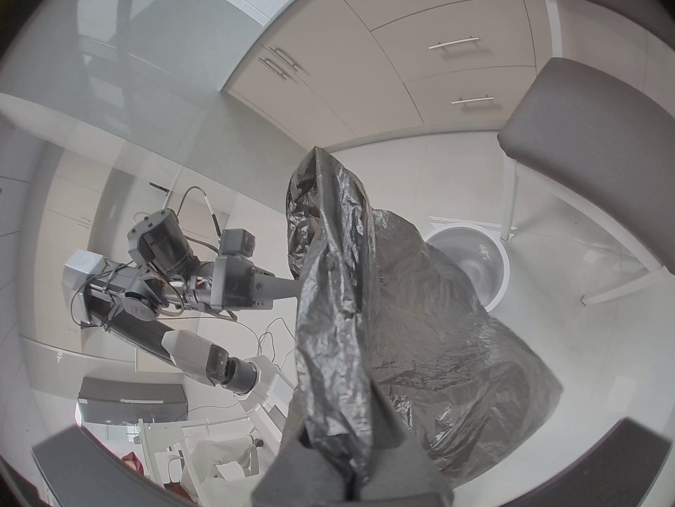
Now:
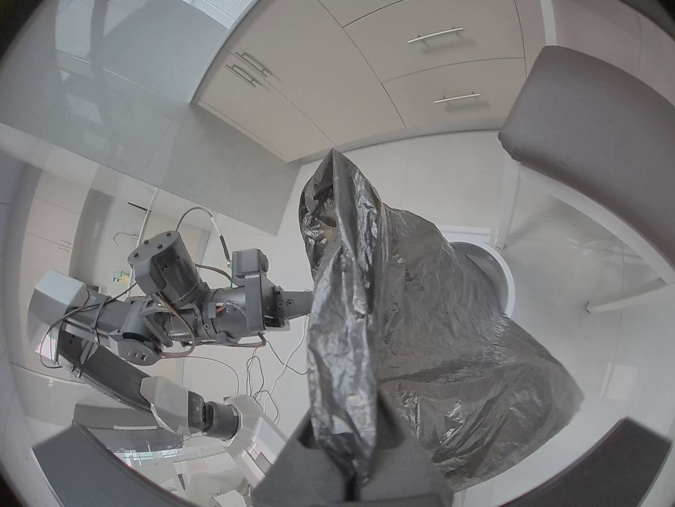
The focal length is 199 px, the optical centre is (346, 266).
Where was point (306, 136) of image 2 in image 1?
[330, 127]
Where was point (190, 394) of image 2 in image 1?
[214, 347]
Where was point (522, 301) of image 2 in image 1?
[519, 291]
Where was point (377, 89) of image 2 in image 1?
[399, 88]
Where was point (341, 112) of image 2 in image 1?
[365, 107]
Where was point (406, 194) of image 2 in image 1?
[421, 187]
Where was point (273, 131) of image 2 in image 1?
[298, 121]
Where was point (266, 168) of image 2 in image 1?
[289, 155]
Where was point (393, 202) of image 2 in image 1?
[408, 193]
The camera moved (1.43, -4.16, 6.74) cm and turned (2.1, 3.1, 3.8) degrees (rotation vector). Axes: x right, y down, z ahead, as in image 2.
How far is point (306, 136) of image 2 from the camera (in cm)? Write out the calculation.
Same point in image 1: (330, 127)
Lens distortion: too large to triangulate
Depth: about 87.4 cm
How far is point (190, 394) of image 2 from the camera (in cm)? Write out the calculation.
Same point in image 1: (214, 347)
Lens distortion: too large to triangulate
Depth: about 29.5 cm
